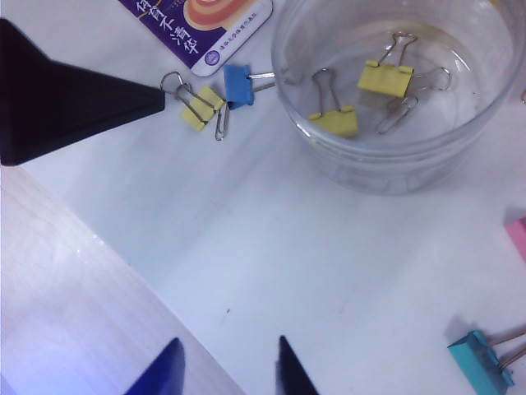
Which ways, and how much each, should the gripper shift so its fingertips land on the loose yellow clip at (201, 108)? Use cm. No need to be exact. Tell me briefly.

Head 4 centimeters left, 0 centimeters up and 17 centimeters forward.

Which ways, and how much each, should the gripper shift so its fingertips land on the box at (403, 91)? Use cm. No need to be exact. Tell me briefly.

Head 8 centimeters right, 3 centimeters up and 14 centimeters forward.

